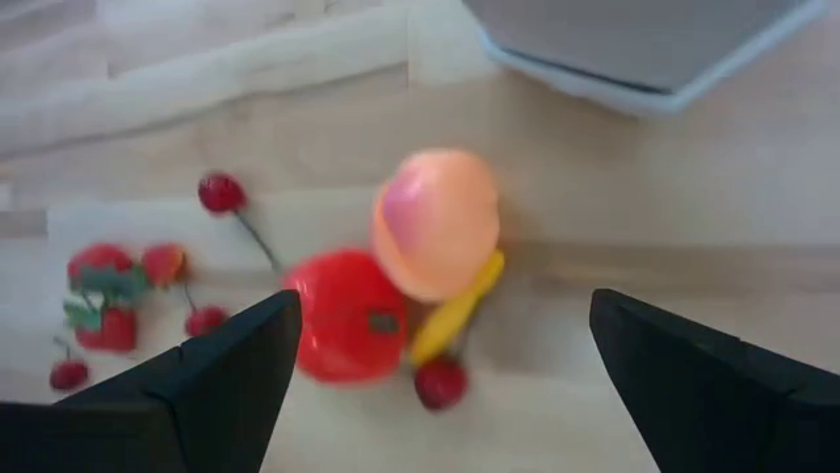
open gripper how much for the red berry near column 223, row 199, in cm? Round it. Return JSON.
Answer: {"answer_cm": 2}
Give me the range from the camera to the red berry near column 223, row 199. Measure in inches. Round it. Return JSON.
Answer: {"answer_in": 9}
